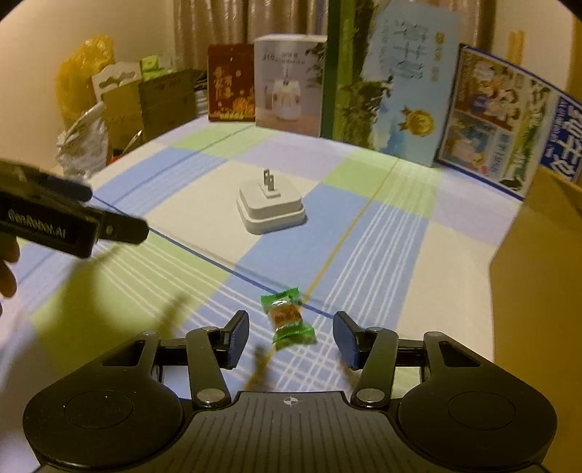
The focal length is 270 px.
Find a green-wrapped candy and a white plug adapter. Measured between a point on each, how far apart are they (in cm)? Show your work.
Green-wrapped candy: at (288, 316), depth ~ 18.7 cm
White plug adapter: at (271, 207), depth ~ 25.6 cm
Difference across the image ~ 8.9 cm
Depth difference = 25.6 - 18.7 = 6.9 cm
Total distance = sqrt(difference across the image**2 + depth difference**2) = sqrt(8.9**2 + 6.9**2) = 11.3 cm
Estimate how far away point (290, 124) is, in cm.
45.7
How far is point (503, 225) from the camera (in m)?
0.294
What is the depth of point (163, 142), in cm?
44.7
